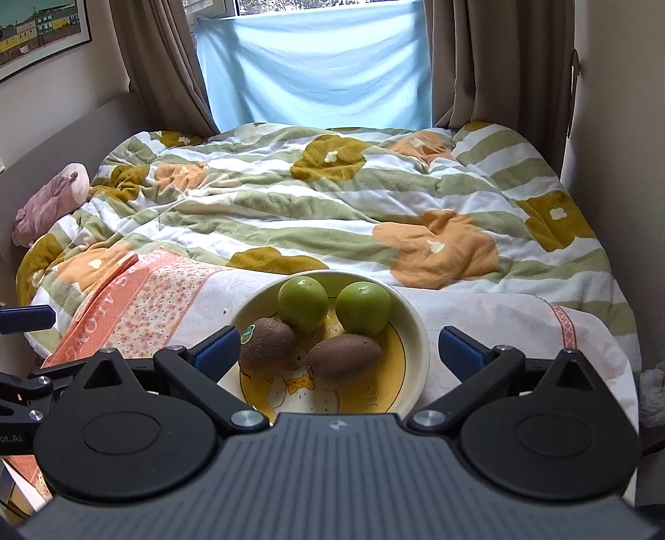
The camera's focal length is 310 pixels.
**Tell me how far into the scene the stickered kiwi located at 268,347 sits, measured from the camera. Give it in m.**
0.263

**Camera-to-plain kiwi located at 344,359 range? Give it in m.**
0.250

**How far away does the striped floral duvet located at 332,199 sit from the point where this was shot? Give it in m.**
0.822

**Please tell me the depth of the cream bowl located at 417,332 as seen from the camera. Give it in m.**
0.271

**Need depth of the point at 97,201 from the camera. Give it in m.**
0.885

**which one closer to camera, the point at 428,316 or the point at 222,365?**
point at 222,365

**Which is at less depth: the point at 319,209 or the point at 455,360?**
point at 455,360

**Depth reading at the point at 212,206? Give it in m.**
0.874

